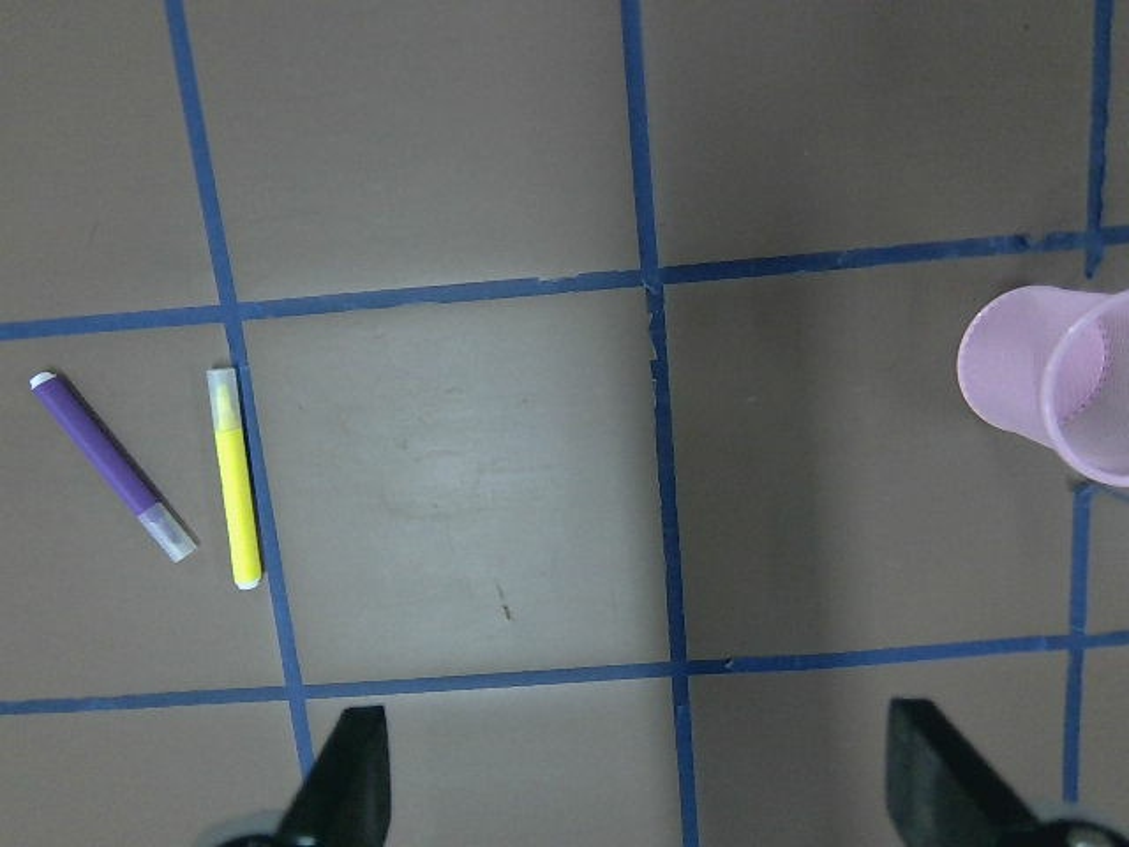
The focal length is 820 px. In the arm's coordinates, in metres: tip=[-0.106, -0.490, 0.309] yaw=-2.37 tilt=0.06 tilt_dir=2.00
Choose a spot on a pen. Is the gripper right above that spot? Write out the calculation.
Pen: at (57, 396)
Spot straight below the gripper: (605, 431)
Offset right in the picture ≈ -0.315 m
Offset up in the picture ≈ 0.029 m
Picture right, in the arm's axes = (cos(yaw), sin(yaw)) = (cos(-2.37), sin(-2.37)) = (-0.717, -0.697)
Picture up, in the arm's axes = (-sin(yaw), cos(yaw)) = (0.697, -0.717)
Move = offset right × picture right + offset up × picture up = -0.315 × (-0.717, -0.697) + 0.029 × (0.697, -0.717) = (0.246, 0.199) m
New position = tip + move = (-0.106, -0.490) + (0.246, 0.199) = (0.140, -0.291) m
Length of the move = √(0.246² + 0.199²) = 0.316 m
Lined up (within 0.02 m)? 0.316 ≥ 0.02, so no
